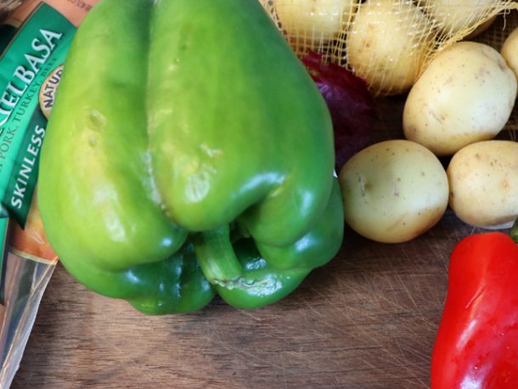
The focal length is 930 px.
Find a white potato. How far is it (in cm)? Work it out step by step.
Position in the image: (393, 191)
Endpoints: (343, 199), (447, 182)
Size in the image = √((447 - 343)² + (199 - 182)²) = 105 px
Physical size ≈ 3.9 cm
Depth = focal length × physical size / size in the image = 930 × 3.9 / 105 = 34.5 cm
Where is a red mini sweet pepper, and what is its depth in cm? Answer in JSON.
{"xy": [494, 339], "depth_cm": 31.7}
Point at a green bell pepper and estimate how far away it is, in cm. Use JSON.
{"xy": [188, 153], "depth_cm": 28.4}
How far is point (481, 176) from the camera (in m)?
0.345
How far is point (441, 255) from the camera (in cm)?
35.9
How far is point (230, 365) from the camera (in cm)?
34.4
